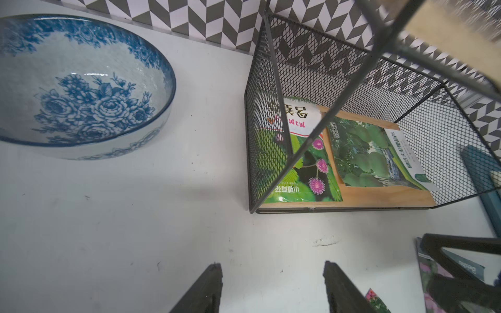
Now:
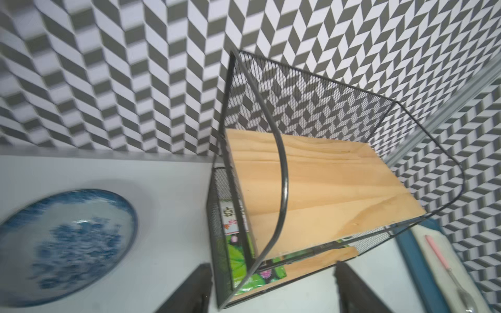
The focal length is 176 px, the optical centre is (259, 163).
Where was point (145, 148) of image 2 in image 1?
[172, 24]
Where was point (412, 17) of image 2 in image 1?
out of view
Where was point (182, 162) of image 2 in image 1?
[219, 48]
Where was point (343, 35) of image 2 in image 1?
out of view
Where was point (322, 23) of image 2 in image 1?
out of view
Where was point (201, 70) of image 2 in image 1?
out of view
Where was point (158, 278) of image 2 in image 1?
[201, 171]
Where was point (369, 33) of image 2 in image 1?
out of view
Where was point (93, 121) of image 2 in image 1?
out of view
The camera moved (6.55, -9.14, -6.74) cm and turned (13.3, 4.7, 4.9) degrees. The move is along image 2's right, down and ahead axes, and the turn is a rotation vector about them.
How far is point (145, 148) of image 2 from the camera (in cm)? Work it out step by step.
In image 1: (172, 24)
Lens distortion: small, but non-square pixels can throw off triangulation
Depth ~ 35.8 cm
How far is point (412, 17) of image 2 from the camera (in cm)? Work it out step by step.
In image 1: out of view, so can't triangulate
Depth ~ 33.3 cm
